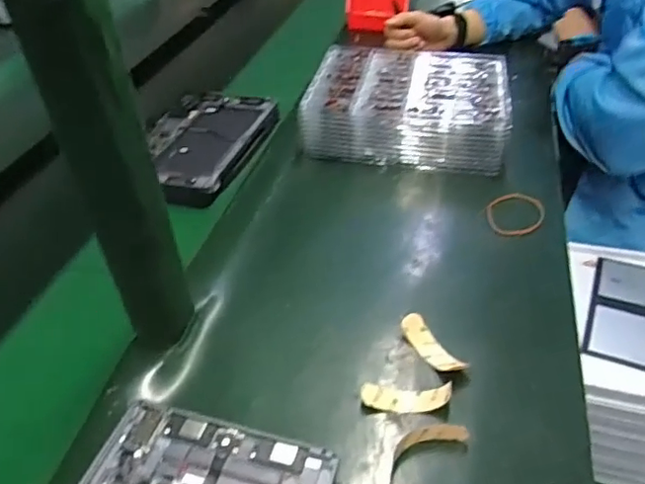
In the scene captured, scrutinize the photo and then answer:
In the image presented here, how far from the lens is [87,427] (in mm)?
458

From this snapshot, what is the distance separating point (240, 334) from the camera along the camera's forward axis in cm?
53.1

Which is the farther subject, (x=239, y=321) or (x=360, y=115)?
(x=360, y=115)

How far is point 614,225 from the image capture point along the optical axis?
2.728 feet

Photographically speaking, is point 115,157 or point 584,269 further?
point 584,269

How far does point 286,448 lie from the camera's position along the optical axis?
0.414 m

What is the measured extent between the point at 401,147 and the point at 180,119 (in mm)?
327

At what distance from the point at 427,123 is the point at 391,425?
40.3cm

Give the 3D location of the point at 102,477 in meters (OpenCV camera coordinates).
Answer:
(-0.153, 0.163, 0.402)

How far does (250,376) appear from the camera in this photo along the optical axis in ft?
1.639

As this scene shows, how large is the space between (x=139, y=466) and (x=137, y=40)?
1.448 metres

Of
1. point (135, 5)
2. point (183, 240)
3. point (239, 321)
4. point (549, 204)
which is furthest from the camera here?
point (135, 5)

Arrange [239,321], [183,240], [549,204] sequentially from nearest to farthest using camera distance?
1. [239,321]
2. [549,204]
3. [183,240]

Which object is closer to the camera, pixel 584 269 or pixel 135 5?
pixel 584 269

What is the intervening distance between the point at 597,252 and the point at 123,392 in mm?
588

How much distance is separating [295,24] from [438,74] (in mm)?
490

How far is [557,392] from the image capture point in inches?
18.58

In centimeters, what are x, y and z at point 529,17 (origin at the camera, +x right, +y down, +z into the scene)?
(37.3, -40.4, 102.9)

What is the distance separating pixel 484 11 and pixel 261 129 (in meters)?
0.503

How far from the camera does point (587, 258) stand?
28.79 inches

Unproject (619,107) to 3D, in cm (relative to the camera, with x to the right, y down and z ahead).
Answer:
(36.4, -16.5, 69.7)

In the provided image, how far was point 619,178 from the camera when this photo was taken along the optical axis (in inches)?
31.44

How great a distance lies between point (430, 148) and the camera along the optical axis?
0.735 metres
